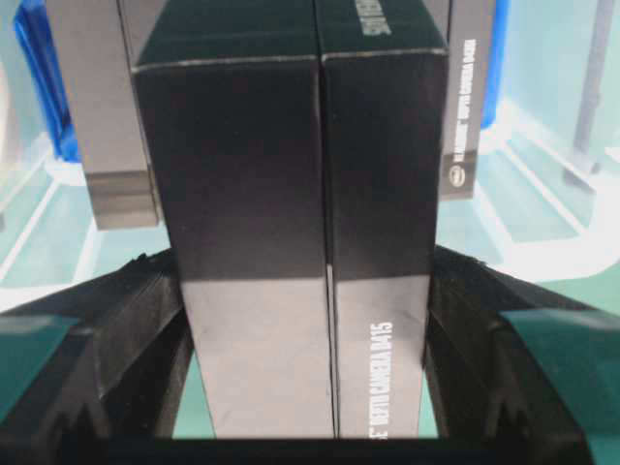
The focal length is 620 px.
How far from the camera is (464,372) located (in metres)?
0.131

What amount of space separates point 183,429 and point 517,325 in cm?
50.0

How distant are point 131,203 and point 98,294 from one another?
204 millimetres

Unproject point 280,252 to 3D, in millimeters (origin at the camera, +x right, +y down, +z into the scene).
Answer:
(-4, 5, 123)

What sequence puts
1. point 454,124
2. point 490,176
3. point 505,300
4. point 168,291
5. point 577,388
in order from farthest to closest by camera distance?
1. point 490,176
2. point 454,124
3. point 168,291
4. point 505,300
5. point 577,388

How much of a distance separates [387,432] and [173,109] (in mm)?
97

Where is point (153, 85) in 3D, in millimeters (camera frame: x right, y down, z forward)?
(-24, -24, 102)

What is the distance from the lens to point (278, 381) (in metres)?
0.144

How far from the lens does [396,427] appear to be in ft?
0.505

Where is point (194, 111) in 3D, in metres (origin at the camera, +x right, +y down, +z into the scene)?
(-0.018, -0.020, 0.105)

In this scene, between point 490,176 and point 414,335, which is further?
point 490,176

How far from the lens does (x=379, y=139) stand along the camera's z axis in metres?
0.110

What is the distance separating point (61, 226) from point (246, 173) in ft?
0.863

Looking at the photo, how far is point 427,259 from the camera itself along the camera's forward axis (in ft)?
0.412

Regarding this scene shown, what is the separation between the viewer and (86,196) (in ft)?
1.247

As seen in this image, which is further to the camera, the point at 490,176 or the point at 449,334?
the point at 490,176

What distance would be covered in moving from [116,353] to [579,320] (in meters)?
0.077

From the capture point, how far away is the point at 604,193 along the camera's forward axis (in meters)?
0.303

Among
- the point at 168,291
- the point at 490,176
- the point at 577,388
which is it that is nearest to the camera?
the point at 577,388

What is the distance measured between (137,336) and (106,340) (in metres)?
0.014

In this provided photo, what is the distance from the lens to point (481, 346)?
0.347 feet

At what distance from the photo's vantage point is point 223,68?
0.332ft
